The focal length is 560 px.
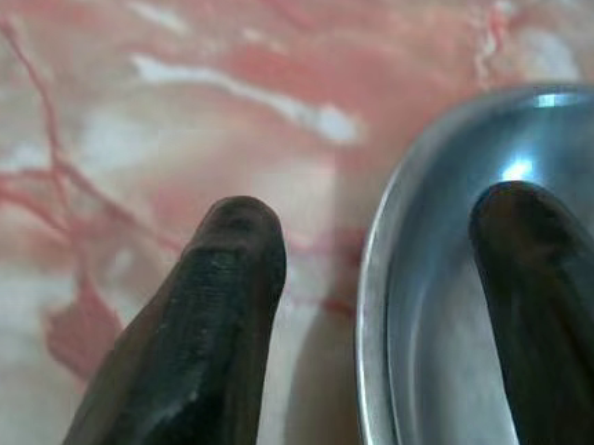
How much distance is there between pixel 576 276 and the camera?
69 mm

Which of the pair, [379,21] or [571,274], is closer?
[571,274]

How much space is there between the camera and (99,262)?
135mm

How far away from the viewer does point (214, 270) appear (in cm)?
7.2

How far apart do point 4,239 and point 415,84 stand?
141 mm

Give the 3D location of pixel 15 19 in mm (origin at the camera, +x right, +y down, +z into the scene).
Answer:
(-88, -64, 178)

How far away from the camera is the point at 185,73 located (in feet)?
0.59

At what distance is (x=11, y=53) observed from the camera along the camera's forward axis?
0.17m

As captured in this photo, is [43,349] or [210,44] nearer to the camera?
[43,349]

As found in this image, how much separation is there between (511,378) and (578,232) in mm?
23

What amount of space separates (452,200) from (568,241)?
0.249 ft

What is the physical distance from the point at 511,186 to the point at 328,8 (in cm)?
14.9

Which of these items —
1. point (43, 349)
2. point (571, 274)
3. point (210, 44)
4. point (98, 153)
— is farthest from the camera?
point (210, 44)

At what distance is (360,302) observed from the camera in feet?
0.35

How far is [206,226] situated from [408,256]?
0.06 metres

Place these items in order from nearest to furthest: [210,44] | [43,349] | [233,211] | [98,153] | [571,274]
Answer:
1. [571,274]
2. [233,211]
3. [43,349]
4. [98,153]
5. [210,44]

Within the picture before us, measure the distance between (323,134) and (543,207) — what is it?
0.10 meters

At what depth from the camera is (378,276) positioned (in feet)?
0.36

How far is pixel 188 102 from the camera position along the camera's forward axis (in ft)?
0.56

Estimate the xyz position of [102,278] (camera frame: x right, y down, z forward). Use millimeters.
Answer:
(-44, 13, 133)

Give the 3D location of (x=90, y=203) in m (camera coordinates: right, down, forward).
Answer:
(-0.052, -0.005, 0.144)

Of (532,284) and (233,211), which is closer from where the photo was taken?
(532,284)

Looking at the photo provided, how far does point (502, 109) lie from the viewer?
0.497 ft
